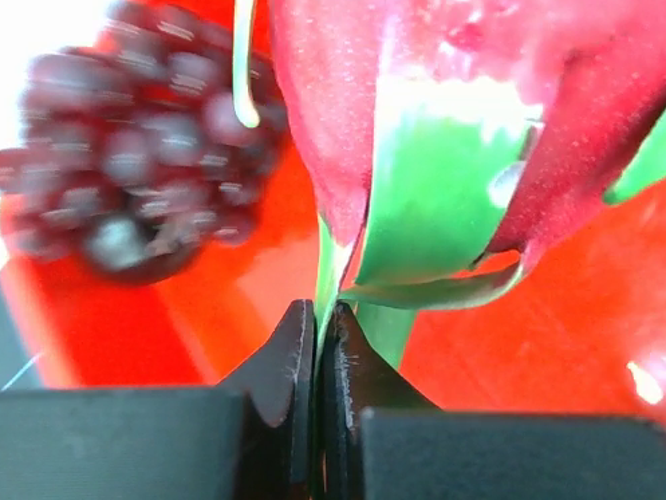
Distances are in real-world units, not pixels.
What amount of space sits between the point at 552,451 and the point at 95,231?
0.833 feet

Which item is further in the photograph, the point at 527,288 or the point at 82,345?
the point at 82,345

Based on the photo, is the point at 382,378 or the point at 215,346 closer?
the point at 382,378

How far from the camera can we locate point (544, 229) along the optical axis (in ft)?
0.314

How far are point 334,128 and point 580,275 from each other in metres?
0.147

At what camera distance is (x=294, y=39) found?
0.087 m

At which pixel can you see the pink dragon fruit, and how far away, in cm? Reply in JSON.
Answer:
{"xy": [475, 42], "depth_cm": 7.6}

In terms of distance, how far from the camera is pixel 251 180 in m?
0.244

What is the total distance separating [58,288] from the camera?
0.844 feet

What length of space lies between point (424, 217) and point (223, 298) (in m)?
0.209

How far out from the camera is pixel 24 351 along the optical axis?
1.261 feet

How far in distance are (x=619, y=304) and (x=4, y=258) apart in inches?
10.80

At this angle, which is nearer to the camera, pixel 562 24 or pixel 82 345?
pixel 562 24

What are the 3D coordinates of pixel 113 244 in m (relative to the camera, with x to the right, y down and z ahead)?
(-0.106, -0.003, 0.252)

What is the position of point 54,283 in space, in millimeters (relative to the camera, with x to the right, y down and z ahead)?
(-138, 17, 258)

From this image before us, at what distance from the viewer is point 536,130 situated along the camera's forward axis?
0.081 metres

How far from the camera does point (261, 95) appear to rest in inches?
9.06

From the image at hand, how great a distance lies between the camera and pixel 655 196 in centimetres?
18.8
